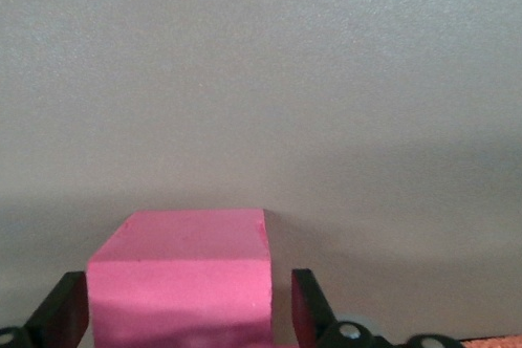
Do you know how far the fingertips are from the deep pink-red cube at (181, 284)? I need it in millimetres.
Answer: 37 millimetres away.
